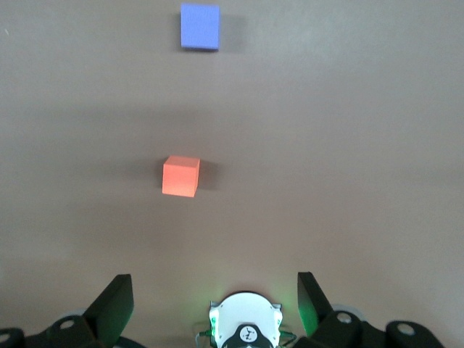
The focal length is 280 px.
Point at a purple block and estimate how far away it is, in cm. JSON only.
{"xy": [199, 25], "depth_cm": 43.8}
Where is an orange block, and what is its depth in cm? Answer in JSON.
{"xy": [180, 176], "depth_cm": 53.1}
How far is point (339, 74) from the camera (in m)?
0.519
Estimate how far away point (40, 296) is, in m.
0.721
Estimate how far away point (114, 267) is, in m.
0.684
